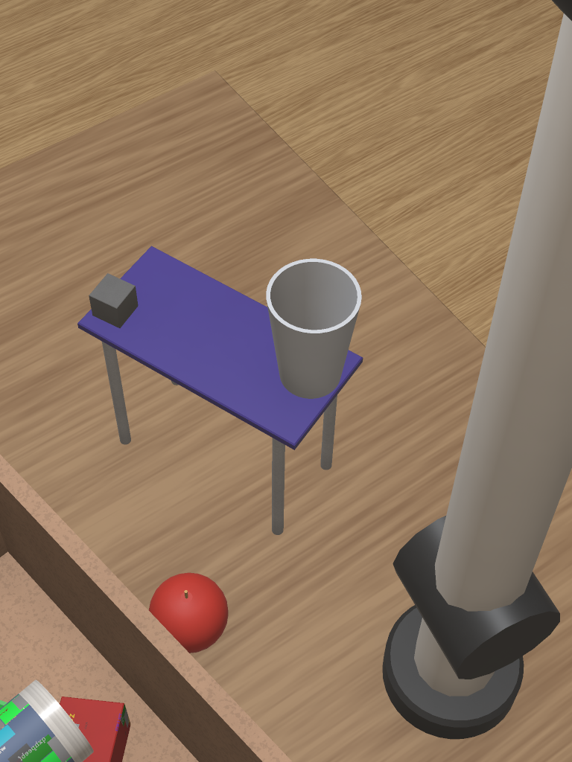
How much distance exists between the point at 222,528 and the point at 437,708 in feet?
0.81

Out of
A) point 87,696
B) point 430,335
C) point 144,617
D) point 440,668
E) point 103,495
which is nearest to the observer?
point 144,617

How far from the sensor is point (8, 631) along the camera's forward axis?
103.0cm

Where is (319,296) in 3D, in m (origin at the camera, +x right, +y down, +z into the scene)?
(0.025, -0.063, 0.940)

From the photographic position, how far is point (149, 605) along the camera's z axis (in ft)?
3.44

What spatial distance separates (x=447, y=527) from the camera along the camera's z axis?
80.2 cm

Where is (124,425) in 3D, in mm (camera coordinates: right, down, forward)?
(-143, 39, 1112)

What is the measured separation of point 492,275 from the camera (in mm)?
2330

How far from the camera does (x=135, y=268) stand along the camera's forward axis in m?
1.03

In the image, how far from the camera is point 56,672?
39.77 inches

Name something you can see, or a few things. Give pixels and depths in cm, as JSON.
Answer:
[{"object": "cup", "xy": [312, 307], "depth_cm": 94.9}]

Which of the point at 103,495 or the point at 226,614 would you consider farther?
the point at 103,495

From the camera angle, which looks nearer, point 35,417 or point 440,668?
point 440,668

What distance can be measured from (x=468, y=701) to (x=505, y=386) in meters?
0.41

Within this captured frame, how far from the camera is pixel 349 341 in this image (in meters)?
0.92

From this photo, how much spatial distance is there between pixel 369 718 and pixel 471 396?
0.33 metres

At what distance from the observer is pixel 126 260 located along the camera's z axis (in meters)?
1.26

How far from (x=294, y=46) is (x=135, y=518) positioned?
5.923 ft
